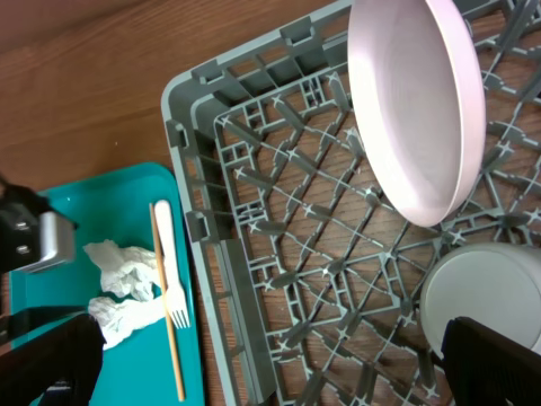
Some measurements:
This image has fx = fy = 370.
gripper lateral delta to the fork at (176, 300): left 11.6 centimeters
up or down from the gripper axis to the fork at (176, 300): down
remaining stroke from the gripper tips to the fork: 27.6 centimeters
